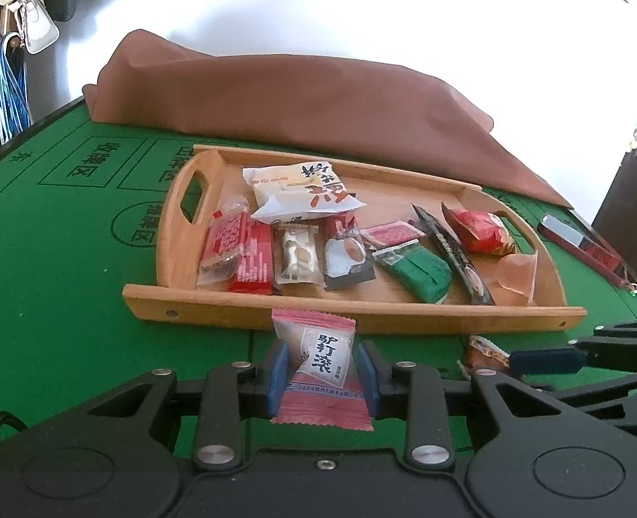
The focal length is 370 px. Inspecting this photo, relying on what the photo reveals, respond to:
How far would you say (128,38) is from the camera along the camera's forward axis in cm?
42.0

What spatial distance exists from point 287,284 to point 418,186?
0.271 m

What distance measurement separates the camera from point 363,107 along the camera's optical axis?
54.1cm

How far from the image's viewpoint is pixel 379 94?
21.90 inches

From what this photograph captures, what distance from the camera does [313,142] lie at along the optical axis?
502 mm

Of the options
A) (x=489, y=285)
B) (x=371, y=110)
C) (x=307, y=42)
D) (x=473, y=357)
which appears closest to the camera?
(x=473, y=357)

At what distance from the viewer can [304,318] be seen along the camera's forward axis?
166 mm

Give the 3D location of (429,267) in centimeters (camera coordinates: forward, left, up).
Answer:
(28.1, -8.8, -0.6)

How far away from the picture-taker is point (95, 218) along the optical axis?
29.8cm

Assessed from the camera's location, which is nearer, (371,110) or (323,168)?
(323,168)

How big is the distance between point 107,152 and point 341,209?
0.338m

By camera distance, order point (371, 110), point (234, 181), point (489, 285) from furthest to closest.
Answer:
point (371, 110), point (234, 181), point (489, 285)

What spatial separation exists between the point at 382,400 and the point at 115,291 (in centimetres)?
21.5

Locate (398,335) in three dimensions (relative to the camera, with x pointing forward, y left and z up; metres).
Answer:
(0.252, -0.057, -0.054)

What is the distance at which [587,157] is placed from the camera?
1.078 meters

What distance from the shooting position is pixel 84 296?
0.224m

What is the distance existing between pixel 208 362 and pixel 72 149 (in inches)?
15.75

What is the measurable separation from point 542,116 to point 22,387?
1361 mm

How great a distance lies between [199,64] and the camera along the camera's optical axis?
1.497 ft

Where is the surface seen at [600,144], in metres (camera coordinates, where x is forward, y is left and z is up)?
(1.041, -1.076, 0.438)

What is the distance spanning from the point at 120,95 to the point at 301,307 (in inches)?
18.36

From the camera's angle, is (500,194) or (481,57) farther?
(481,57)

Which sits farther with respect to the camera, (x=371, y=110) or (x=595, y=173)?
(x=595, y=173)
